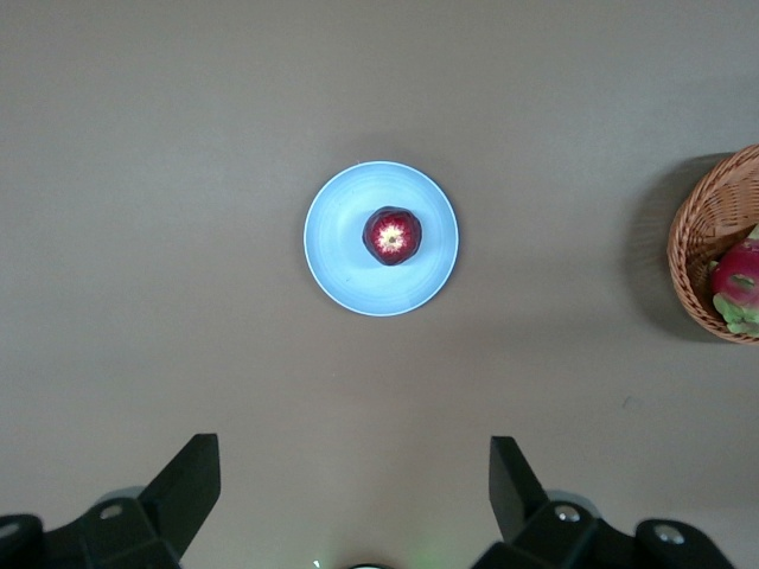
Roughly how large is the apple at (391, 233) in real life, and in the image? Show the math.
Real size ≈ 6.9 cm
Opposite edges: (372, 214), (413, 255)
Size in pixels = √((413 − 372)² + (255 − 214)²) = 58 px
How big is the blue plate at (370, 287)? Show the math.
Real size ≈ 19.9 cm
Opposite edges: (381, 161), (381, 315)
Size in pixels = 315 − 161 = 154 px
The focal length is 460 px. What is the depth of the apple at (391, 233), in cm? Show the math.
Distance = focal length × real size ÷ size in pixels = 460 × 6.9 ÷ 58 = 54.7 cm
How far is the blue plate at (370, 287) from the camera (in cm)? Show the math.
Distance = focal length × real size ÷ size in pixels = 460 × 19.9 ÷ 154 = 59.4 cm
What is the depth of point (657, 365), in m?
0.635
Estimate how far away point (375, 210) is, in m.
0.604
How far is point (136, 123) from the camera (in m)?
0.598
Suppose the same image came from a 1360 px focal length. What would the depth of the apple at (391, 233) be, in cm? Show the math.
Distance = focal length × real size ÷ size in pixels = 1360 × 6.9 ÷ 58 = 161.8 cm
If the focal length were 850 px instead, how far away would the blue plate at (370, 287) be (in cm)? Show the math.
Distance = focal length × real size ÷ size in pixels = 850 × 19.9 ÷ 154 = 109.8 cm
